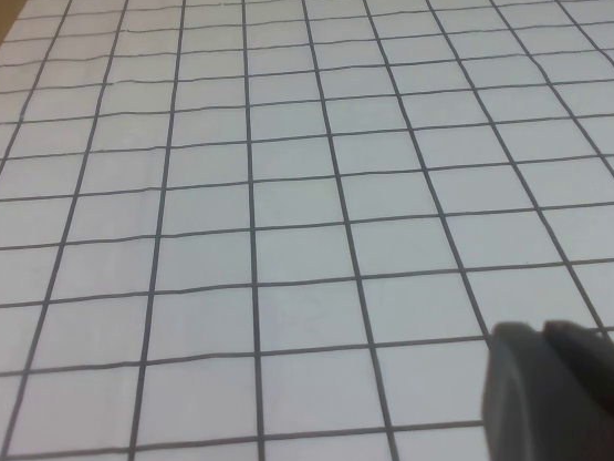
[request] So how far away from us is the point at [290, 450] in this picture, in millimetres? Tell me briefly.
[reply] The point at [290, 450] appears at a camera distance of 244 mm.
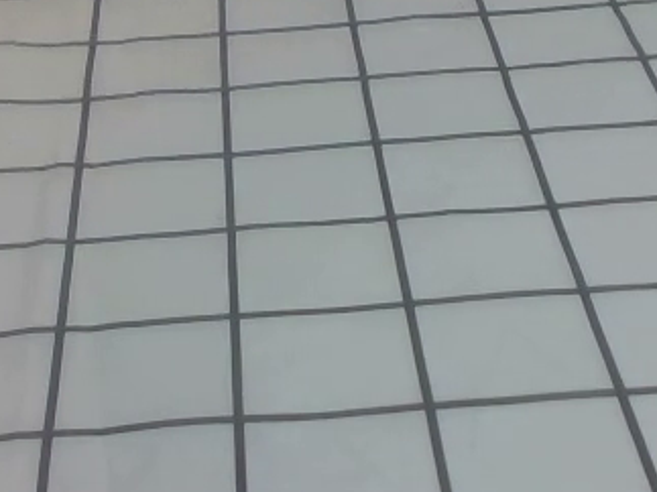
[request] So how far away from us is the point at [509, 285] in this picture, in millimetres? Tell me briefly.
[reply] The point at [509, 285] appears at a camera distance of 339 mm.
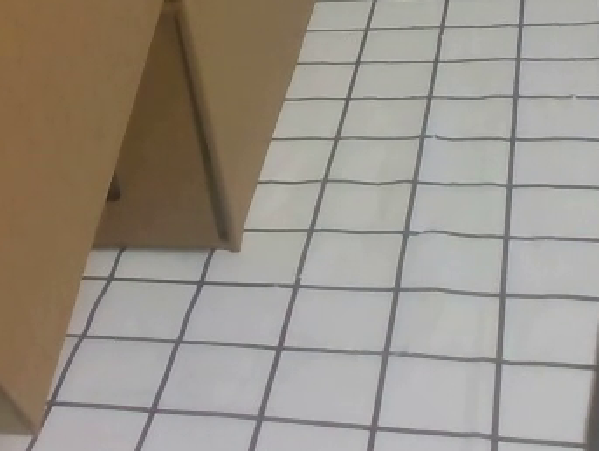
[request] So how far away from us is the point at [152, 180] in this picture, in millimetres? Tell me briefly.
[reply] The point at [152, 180] appears at a camera distance of 496 mm.
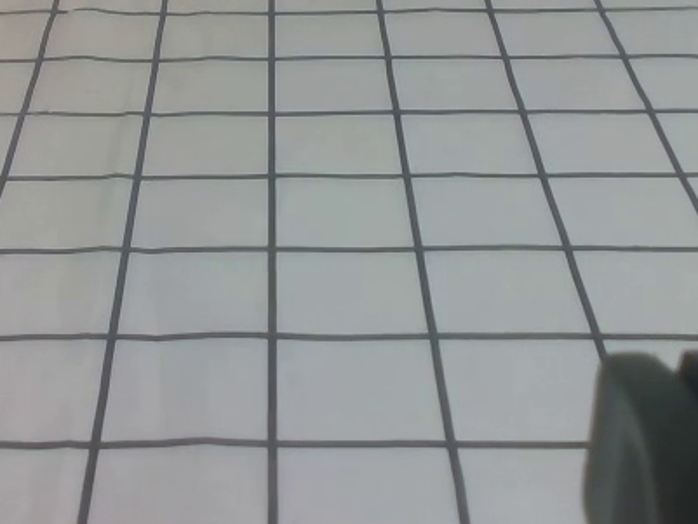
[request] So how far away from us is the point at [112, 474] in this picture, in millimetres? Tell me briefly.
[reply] The point at [112, 474] appears at a camera distance of 273 mm.
